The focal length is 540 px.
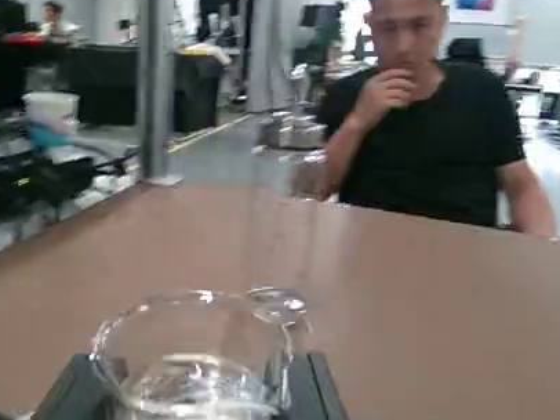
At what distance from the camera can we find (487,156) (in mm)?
1275

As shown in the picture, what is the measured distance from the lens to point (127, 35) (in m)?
5.86

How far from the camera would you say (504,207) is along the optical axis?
1300 millimetres

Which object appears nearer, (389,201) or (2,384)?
(2,384)

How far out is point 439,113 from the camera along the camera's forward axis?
4.157ft

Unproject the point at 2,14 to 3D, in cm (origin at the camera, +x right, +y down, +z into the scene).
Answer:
(-299.3, -210.9, 546.5)

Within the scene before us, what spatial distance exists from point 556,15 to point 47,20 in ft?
18.30

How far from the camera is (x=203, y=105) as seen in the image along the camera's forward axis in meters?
5.91

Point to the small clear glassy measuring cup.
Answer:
(191, 417)

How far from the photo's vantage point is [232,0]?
5.84 meters

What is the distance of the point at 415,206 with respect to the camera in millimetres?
1271

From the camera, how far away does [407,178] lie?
1279mm

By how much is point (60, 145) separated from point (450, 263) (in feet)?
1.76

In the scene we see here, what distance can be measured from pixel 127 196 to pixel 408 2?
0.74 meters

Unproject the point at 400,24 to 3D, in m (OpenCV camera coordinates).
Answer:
(0.254, -0.395, 1.154)

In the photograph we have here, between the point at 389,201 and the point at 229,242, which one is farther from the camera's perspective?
the point at 389,201

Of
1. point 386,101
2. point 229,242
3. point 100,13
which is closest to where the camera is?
point 229,242

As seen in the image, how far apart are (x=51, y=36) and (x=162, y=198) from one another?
18.943ft
